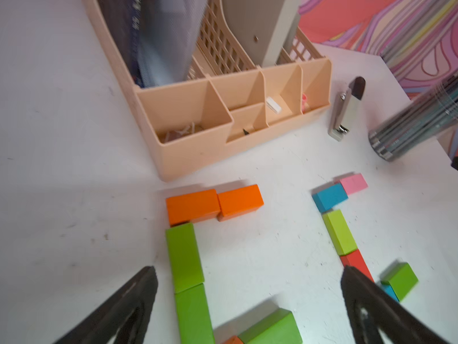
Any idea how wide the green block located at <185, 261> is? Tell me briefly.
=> 2.9 cm, roughly.
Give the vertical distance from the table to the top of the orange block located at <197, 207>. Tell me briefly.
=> Its top is 2.9 cm up.
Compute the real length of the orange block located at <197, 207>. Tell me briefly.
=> I make the orange block located at <197, 207> about 5.7 cm.
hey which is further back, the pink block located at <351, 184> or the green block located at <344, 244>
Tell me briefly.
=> Probably the pink block.
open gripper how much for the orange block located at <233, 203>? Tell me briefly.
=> I'd put it at 3.0 cm.
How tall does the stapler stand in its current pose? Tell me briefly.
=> Its top is 5.2 cm up.
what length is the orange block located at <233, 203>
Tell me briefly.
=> That's around 5.5 cm.
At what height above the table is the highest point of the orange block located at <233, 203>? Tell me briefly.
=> It reaches 2.9 cm.
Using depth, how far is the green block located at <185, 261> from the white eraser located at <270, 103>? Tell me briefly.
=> Best guess: 25.6 cm.
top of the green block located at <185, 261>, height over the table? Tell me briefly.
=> It reaches 2.9 cm.
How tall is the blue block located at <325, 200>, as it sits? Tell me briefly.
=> Its top is 1.5 cm up.
